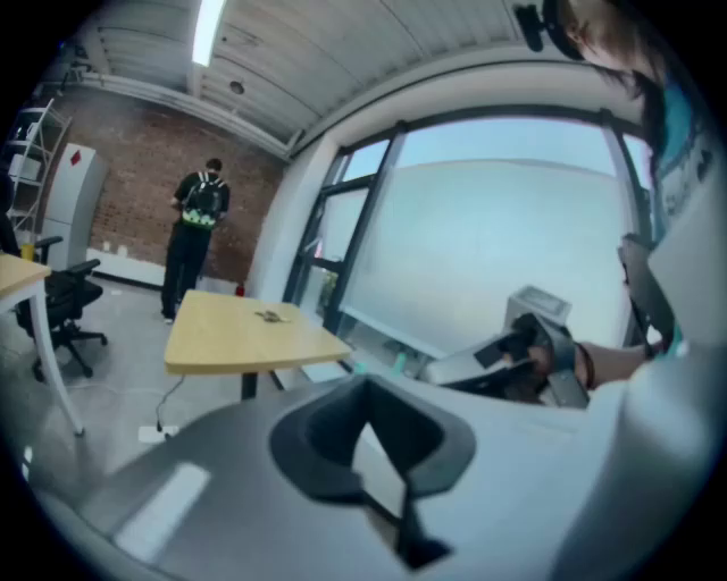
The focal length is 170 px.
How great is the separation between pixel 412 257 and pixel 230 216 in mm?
2731

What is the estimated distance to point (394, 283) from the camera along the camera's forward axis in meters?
1.181

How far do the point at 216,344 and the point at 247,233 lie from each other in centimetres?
267.5

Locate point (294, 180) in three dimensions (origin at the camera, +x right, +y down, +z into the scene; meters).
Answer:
(-0.924, -1.462, 1.959)

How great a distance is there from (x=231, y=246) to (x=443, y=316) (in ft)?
9.797

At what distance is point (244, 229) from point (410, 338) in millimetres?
2863

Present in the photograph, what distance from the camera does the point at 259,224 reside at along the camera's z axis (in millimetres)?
2491

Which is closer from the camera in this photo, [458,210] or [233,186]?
[458,210]

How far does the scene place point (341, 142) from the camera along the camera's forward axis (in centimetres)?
183.2

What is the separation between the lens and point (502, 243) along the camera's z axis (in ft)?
2.557

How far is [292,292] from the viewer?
205.4 centimetres

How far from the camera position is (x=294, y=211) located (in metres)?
1.834

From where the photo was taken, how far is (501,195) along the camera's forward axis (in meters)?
0.792

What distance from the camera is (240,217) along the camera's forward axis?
2226 millimetres

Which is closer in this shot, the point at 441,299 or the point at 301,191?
the point at 441,299

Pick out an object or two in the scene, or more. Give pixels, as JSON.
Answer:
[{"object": "person", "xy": [199, 232]}]

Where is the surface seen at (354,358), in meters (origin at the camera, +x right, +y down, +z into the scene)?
(-0.073, 0.527, 1.280)
